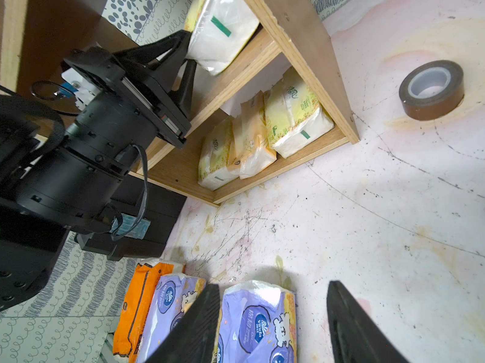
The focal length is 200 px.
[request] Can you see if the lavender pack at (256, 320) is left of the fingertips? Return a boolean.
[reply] true
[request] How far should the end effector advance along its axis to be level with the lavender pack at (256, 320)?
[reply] Still 3.2in.
